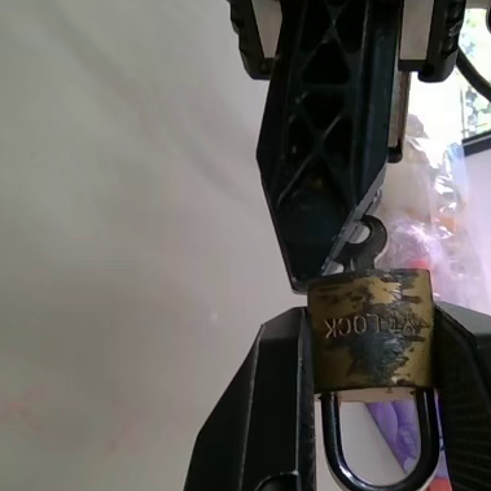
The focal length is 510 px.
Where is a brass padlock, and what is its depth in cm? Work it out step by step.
Location: (371, 316)
Edges: (312, 332), (432, 327)
Size in pixels = √((432 − 312)² + (332 − 327)²) = 120 px
True size ≈ 2.2 cm
Distance from the camera = focal length × true size ÷ size in pixels = 510 × 2.2 ÷ 120 = 9.3 cm
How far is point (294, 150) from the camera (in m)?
0.10
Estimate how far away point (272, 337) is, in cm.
8.6
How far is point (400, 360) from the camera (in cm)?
8.8
